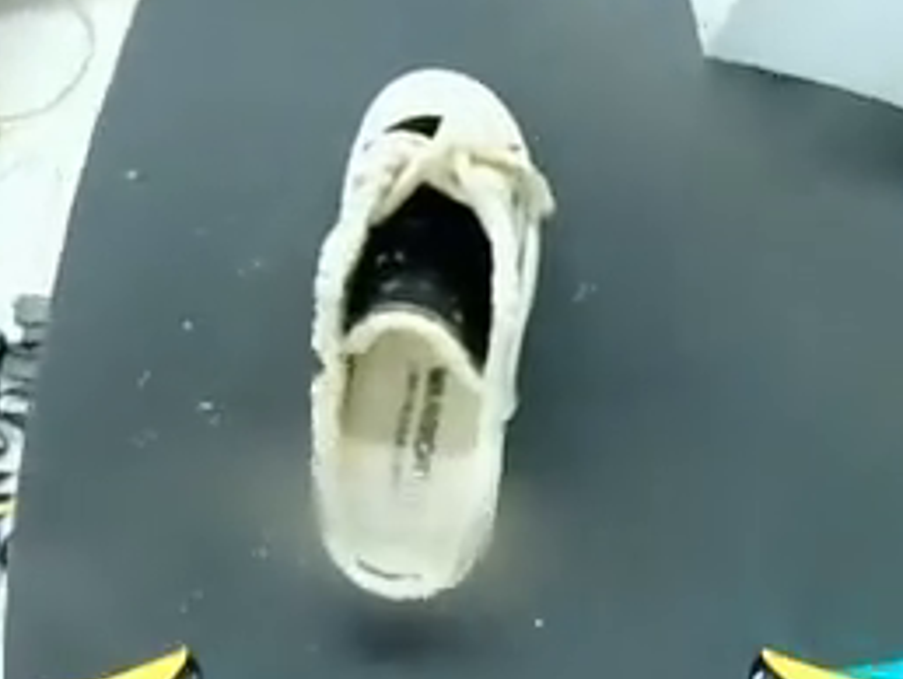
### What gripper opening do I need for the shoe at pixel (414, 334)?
8.4 cm.

